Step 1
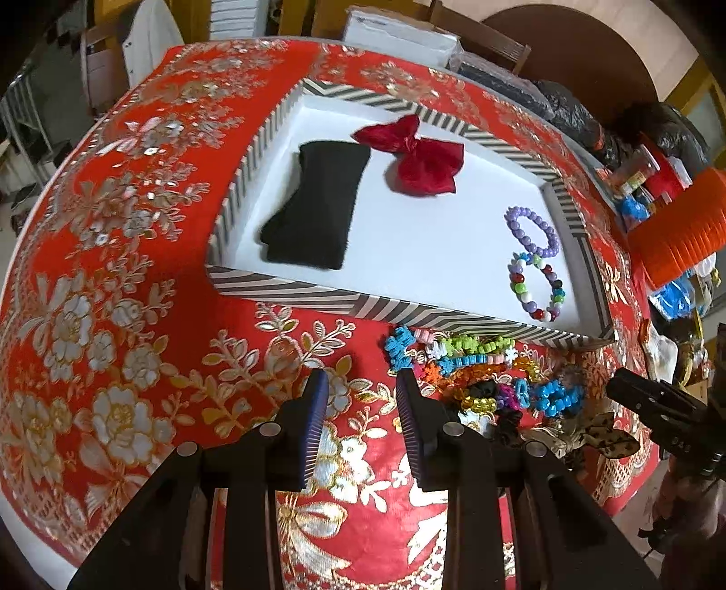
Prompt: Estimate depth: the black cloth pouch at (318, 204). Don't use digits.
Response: Six inches

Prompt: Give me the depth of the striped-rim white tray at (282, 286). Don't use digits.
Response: Five inches

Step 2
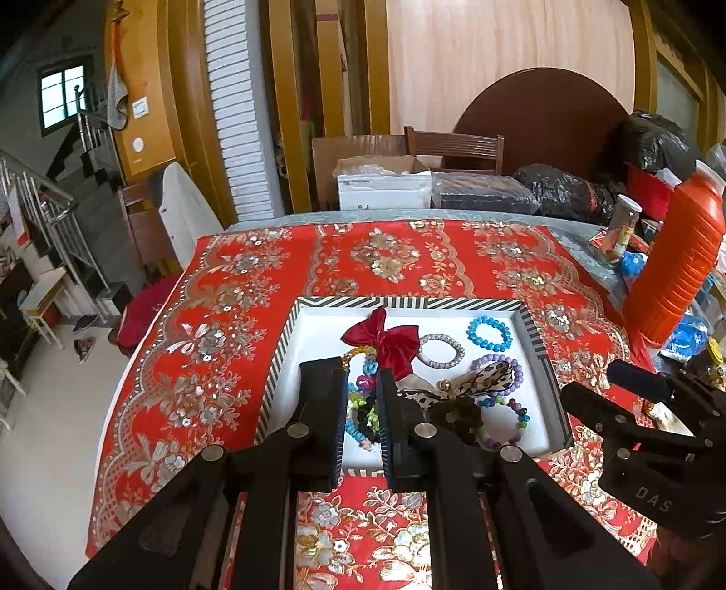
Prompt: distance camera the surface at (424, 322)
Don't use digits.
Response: Fifteen inches

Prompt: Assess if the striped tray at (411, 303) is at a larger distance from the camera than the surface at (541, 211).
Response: No

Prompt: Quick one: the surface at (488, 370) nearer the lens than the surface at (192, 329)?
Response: Yes

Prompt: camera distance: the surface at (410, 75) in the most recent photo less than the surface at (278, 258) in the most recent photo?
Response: No

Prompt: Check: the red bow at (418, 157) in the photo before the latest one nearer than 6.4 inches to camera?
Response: No

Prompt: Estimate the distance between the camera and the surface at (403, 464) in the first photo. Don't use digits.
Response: Six inches

